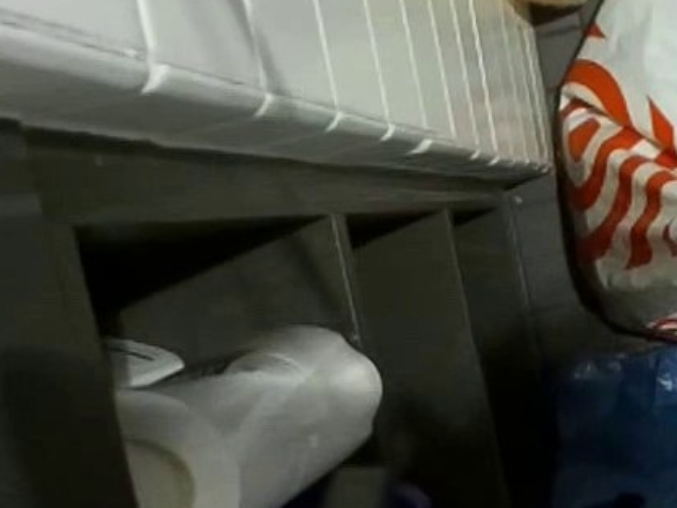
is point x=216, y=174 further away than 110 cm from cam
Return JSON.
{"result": false}
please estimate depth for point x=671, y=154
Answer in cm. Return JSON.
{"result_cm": 96.4}
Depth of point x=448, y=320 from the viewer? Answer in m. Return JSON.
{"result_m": 0.777}
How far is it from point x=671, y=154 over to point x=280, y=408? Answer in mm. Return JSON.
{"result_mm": 621}
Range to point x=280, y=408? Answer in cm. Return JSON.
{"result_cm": 43.4}
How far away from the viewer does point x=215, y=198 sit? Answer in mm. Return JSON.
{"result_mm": 423}
